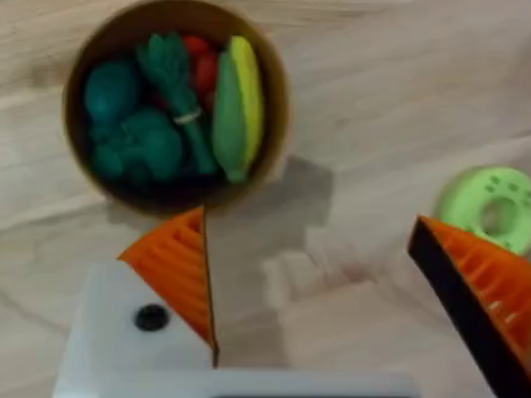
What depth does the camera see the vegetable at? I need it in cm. 28.5cm
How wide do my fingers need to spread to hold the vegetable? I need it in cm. 3.3cm
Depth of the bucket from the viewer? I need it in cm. 29.5cm
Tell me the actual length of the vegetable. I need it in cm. 9.6cm
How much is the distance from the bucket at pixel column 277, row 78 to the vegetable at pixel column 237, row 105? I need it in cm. 3.5cm
